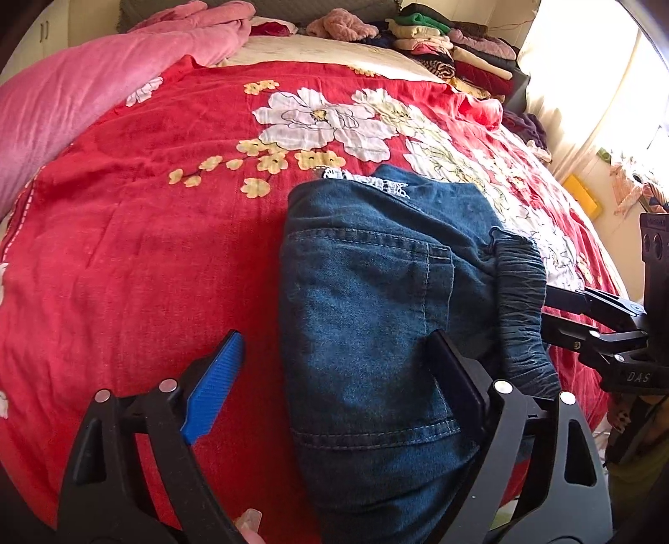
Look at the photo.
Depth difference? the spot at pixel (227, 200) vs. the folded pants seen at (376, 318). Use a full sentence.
Relative to the camera, the spot at pixel (227, 200) is deeper than the folded pants seen at (376, 318) by 2.6 inches.

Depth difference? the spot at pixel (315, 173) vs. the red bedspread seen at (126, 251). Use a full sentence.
Relative to the camera, the spot at pixel (315, 173) is deeper than the red bedspread seen at (126, 251) by 2.6 inches.

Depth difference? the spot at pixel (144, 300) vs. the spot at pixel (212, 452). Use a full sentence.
Relative to the camera, the spot at pixel (144, 300) is deeper than the spot at pixel (212, 452) by 1.3 inches.

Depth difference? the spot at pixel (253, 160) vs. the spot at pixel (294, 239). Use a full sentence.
Relative to the camera, the spot at pixel (253, 160) is deeper than the spot at pixel (294, 239) by 2.8 inches.

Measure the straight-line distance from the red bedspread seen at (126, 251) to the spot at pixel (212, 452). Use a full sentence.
Taking depth into account, the red bedspread seen at (126, 251) and the spot at pixel (212, 452) are 5.4 inches apart.

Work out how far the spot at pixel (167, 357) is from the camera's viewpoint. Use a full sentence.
Looking through the camera, the spot at pixel (167, 357) is about 4.2 inches away.

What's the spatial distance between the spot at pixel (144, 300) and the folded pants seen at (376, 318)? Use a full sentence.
Measured in 3D, the distance from the spot at pixel (144, 300) to the folded pants seen at (376, 318) is 5.0 inches.

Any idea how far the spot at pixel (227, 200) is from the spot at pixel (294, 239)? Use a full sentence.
Going straight from the spot at pixel (227, 200) to the spot at pixel (294, 239) covers 3.3 inches.

